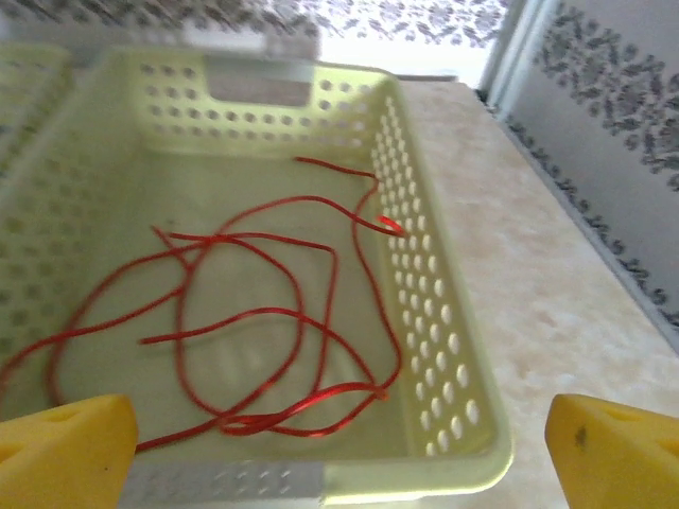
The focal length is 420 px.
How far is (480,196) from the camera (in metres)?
0.366

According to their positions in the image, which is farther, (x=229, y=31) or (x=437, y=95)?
(x=437, y=95)

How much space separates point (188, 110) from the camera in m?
0.326

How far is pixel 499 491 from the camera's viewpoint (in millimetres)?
205

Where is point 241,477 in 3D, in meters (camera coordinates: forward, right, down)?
(0.121, -0.029, 0.064)

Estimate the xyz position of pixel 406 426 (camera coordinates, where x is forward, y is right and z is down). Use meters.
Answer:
(0.217, 0.035, 0.088)

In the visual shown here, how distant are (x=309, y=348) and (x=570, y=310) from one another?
0.186m

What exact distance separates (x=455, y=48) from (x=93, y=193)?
0.450 meters

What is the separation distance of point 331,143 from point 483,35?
0.298 metres

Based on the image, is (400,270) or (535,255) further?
(535,255)

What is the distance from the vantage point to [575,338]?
0.274 meters

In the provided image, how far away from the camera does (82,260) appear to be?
0.249m

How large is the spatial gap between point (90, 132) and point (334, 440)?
9.16 inches

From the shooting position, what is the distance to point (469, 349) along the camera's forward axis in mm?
164

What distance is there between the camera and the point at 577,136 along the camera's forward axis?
44.3 cm

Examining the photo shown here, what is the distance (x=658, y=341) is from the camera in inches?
11.06

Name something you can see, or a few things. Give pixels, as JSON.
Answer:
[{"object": "loose red cable", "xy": [266, 311]}]

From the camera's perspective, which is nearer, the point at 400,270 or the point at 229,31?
the point at 400,270
